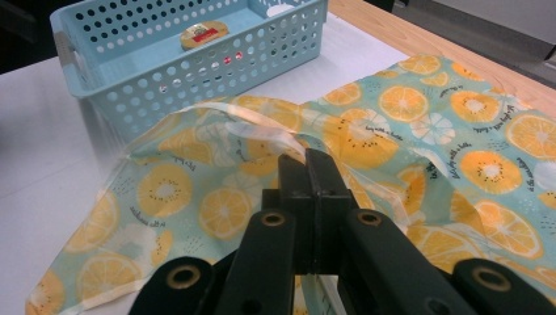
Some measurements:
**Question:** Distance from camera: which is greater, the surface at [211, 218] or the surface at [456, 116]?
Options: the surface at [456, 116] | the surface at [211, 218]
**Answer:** the surface at [456, 116]

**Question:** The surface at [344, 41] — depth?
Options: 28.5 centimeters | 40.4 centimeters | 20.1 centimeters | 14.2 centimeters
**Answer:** 40.4 centimeters

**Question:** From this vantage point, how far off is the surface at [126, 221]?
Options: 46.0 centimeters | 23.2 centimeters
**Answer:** 23.2 centimeters

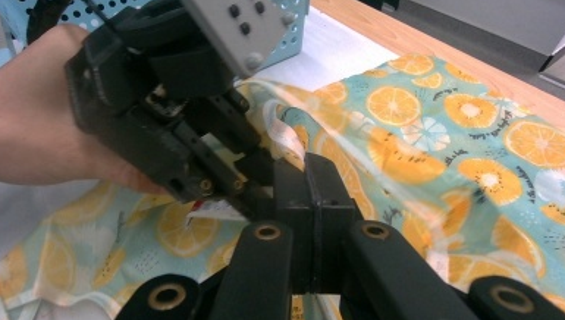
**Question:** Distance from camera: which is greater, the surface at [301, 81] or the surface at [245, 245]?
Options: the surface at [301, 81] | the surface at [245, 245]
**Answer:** the surface at [301, 81]

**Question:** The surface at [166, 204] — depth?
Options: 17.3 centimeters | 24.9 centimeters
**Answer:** 24.9 centimeters

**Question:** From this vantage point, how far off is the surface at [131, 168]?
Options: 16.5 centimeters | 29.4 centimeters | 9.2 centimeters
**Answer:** 16.5 centimeters

